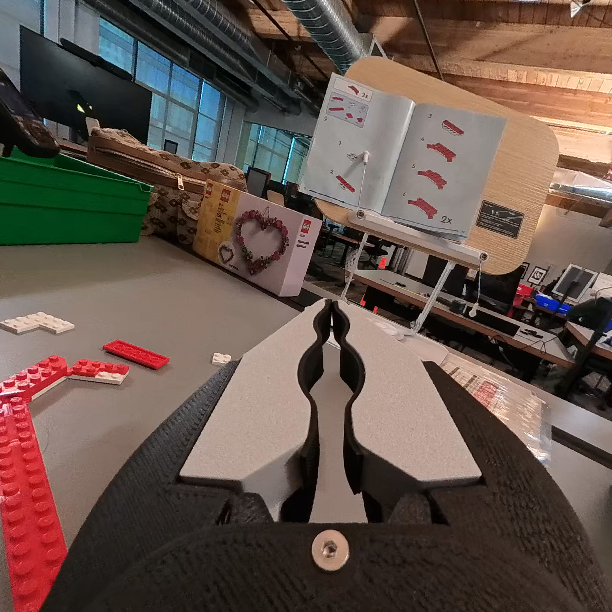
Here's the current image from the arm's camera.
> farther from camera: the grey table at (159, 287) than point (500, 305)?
no
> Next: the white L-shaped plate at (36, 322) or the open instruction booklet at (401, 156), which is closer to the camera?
the white L-shaped plate
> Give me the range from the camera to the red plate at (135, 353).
0.272 m
